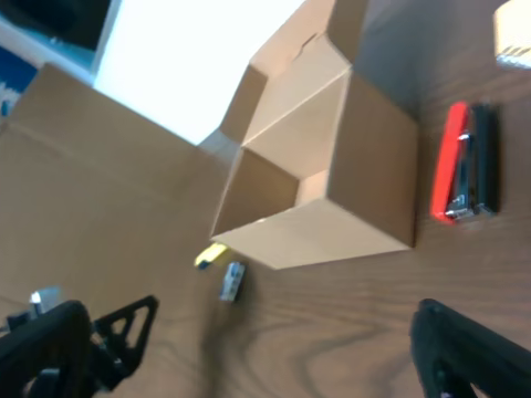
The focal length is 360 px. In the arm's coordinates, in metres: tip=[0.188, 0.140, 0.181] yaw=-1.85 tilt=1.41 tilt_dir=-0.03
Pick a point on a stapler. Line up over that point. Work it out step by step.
Stapler: at (464, 198)
Where the gripper would land: right of the image
Error right in the image ≈ 0.019 m (measured in the arm's xy plane; from this camera angle, the point appears left of the landing spot)
Error up in the image ≈ 0.149 m
Image right, in the arm's axes = (cos(yaw), sin(yaw)) = (cos(-1.85), sin(-1.85)) = (-0.276, -0.961)
Image up, in the arm's axes = (-sin(yaw), cos(yaw)) = (0.961, -0.276)
Move = error right × image right + error up × image up = 0.019 × (-0.276, -0.961) + 0.149 × (0.961, -0.276) = (0.138, -0.059) m
New position = tip + move = (0.188, 0.140) + (0.138, -0.059) = (0.326, 0.081) m
Distance to move = √(0.138² + (-0.059)²) = 0.150 m
Lined up to begin with (within 0.02 m)? 0.150 ≥ 0.02, so no
